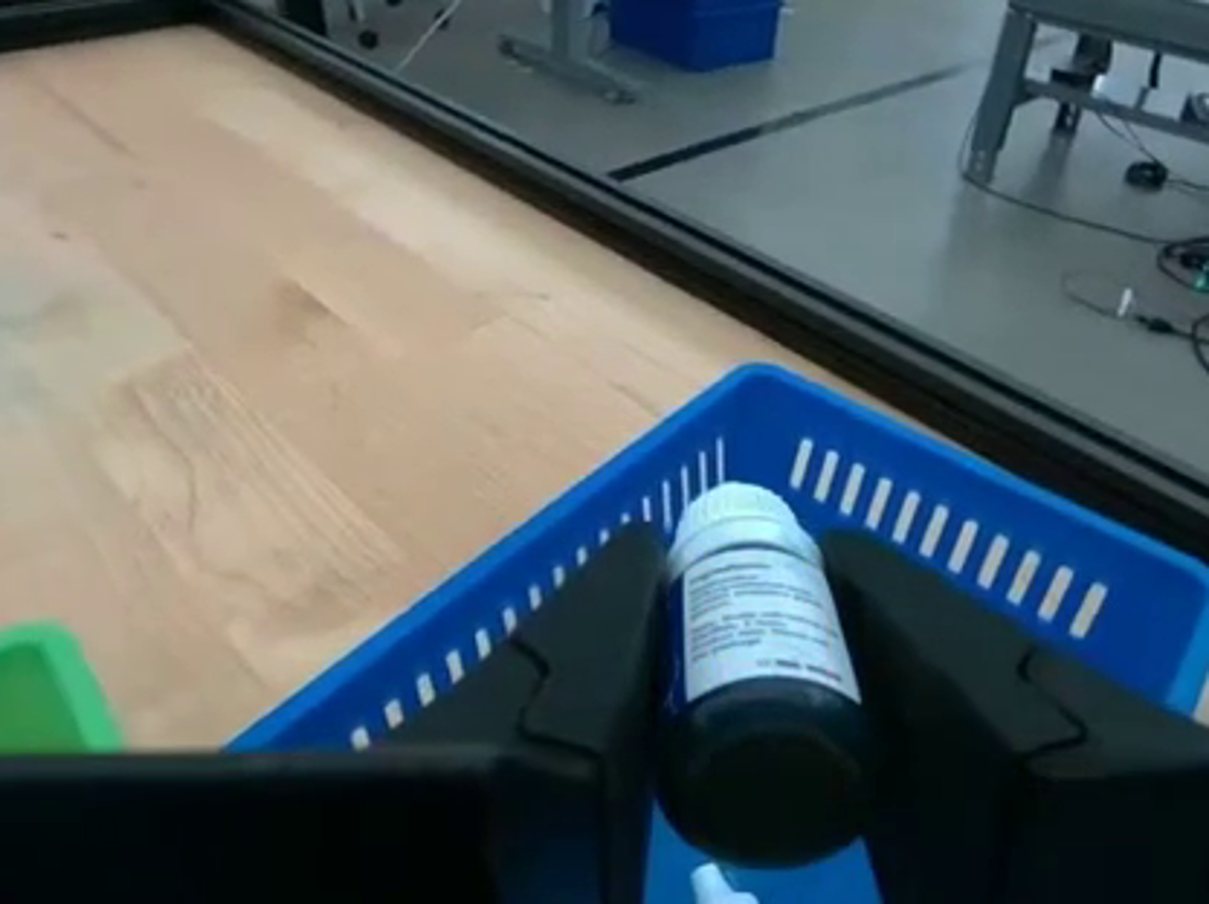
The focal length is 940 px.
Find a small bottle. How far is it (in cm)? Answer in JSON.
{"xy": [766, 731], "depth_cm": 7.2}
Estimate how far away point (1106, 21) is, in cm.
221.6
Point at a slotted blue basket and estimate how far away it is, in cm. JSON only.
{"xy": [1100, 592], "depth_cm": 19.6}
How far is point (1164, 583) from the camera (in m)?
0.185
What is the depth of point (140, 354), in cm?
31.8
